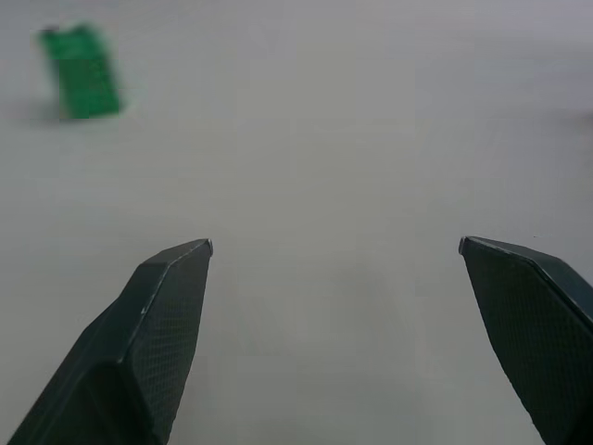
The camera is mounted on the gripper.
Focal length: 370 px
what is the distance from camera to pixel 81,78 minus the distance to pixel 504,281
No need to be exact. Approx. 5 inches
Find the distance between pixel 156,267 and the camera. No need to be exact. Approx. 3 inches
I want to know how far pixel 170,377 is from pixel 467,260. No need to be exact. Approx. 3 inches
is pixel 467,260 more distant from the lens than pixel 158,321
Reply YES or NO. YES
